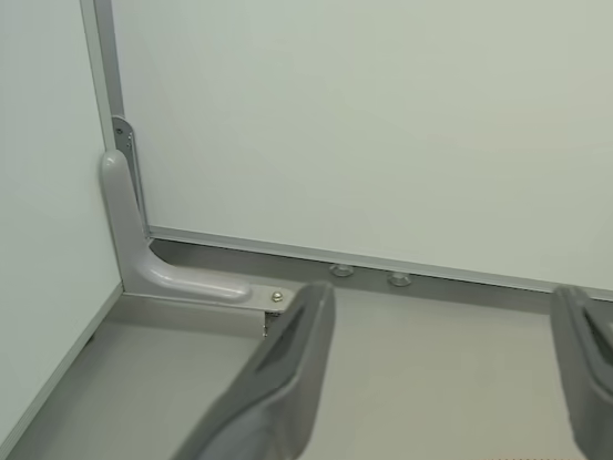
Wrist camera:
What's the camera depth reading for pixel 236,212, in m?
=> 0.824
Pixel 380,109 and pixel 163,372: distance, in m?
=> 0.444
Seen from the camera, which is farther off, pixel 519,339 or pixel 570,115?
=> pixel 519,339
If I'm looking through this camera, how far away is pixel 216,359, in m?
=> 0.745
How far would I have to move to get from pixel 519,339 to pixel 236,212 in a straight line, in m?
=> 0.476
What's the distance from my viewpoint to pixel 163,372, in m?
=> 0.725
Could you check if pixel 428,198 is closer to the camera than 0.3 meters?
=> Nope.
Tell me the distance from the viewpoint to pixel 380,109. Give it in m.
=> 0.712
